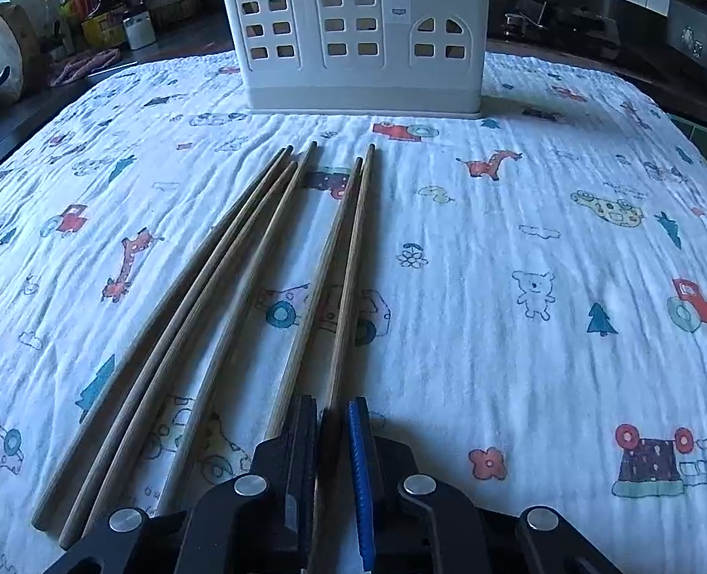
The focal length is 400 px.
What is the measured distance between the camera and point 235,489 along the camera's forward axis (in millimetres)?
73

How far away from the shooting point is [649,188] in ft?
0.73

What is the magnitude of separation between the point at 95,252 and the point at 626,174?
1.148 feet

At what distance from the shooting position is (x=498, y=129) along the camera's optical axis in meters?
0.27

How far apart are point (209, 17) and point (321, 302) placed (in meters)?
1.07

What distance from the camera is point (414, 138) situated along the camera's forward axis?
25.4 cm

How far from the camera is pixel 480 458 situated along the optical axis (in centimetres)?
11.7

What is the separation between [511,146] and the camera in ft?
0.82

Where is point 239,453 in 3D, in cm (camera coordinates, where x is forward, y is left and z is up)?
(12.0, 3.7, -5.5)

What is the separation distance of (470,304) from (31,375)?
7.95 inches

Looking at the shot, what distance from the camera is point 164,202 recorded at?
220mm

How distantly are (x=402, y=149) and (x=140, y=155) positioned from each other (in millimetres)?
197

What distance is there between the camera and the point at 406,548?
0.209 feet

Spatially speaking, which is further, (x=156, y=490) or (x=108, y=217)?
(x=108, y=217)

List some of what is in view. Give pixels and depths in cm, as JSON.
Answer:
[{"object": "white utensil holder", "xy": [355, 33], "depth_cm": 24.1}]

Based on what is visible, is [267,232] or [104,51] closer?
[267,232]

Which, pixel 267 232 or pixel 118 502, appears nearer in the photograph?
pixel 118 502

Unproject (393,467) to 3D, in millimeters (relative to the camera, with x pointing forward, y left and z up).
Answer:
(89, -10, -43)
